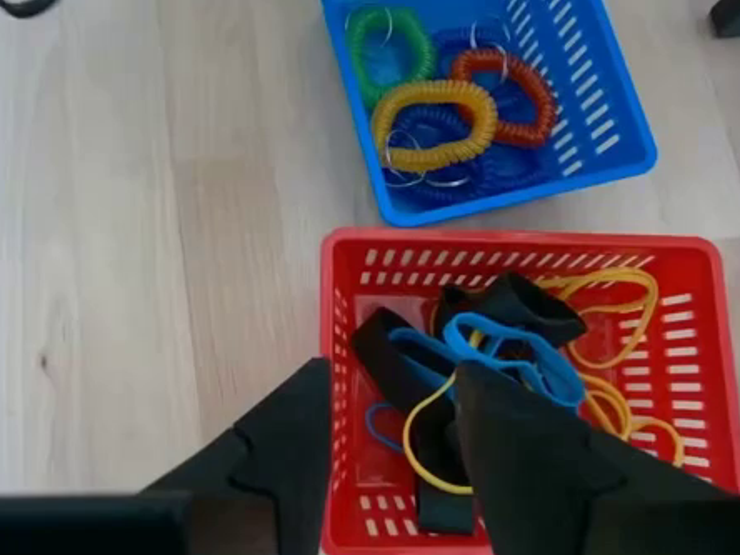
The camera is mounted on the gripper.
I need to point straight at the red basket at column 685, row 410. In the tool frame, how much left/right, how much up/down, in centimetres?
12.3 centimetres right and 6.4 centimetres down.
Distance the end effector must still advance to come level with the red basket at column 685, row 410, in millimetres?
88 millimetres.
